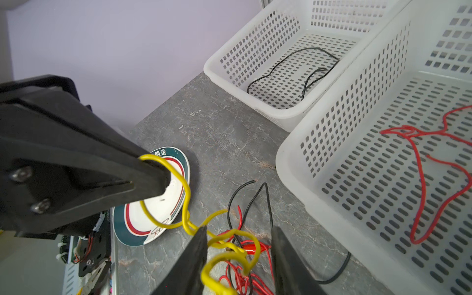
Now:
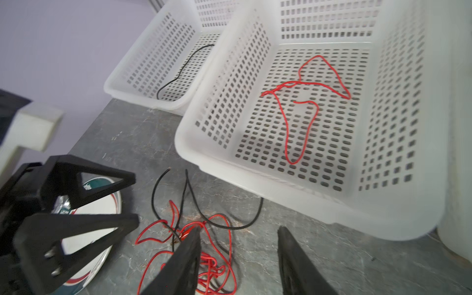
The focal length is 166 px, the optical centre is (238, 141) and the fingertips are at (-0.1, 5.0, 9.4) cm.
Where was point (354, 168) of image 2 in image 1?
out of view
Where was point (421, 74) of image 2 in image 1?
out of view
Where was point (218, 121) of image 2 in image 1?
[319, 147]
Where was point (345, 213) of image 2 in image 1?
out of view
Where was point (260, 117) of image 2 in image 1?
[367, 156]
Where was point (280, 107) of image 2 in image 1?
[401, 154]
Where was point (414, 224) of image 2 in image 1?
out of view
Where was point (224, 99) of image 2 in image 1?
[334, 123]
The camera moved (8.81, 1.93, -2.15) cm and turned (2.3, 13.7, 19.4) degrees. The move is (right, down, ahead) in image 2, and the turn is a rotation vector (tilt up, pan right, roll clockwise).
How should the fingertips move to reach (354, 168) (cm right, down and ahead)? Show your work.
In image 1: out of view, so can't triangulate
Depth ≈ 22.4 cm
Right of the camera ≈ 15.7 cm
Down from the camera ≈ 3.4 cm
From the fingertips = (right, down, depth) - fingertips = (15.7, 3.4, 22.4) - (-0.1, 5.0, 9.4) = (15.8, -1.6, 13.0) cm
Would closing now pinch that exact spot? no
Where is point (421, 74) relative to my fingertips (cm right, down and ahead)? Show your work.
In image 1: out of view, so can't triangulate
Depth ≈ 16.6 cm
Right of the camera ≈ 18.4 cm
Down from the camera ≈ -6.3 cm
From the fingertips = (right, down, depth) - fingertips = (18.4, -6.3, 16.6) - (-0.1, 5.0, 9.4) = (18.5, -11.3, 7.2) cm
Would closing now pinch that exact spot? no
